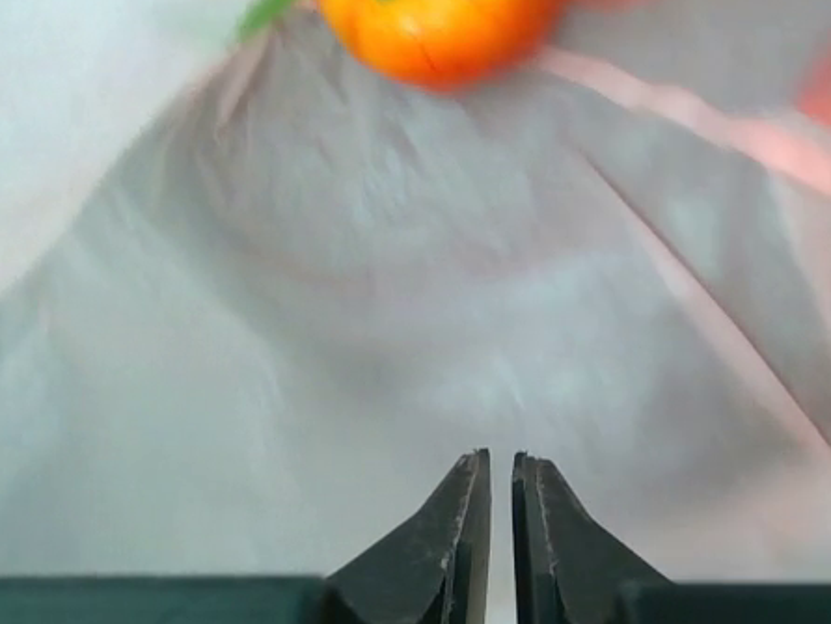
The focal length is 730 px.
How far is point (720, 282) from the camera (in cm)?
23.4
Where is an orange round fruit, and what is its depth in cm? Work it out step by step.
Location: (436, 13)
Edge pixels: (323, 14), (561, 14)
Size in pixels = 561 − 323 = 238 px
Actual size ≈ 8.1 cm
Distance = focal length × actual size ÷ size in pixels = 730 × 8.1 ÷ 238 = 24.8 cm
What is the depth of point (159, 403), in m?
0.30
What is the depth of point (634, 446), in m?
0.25
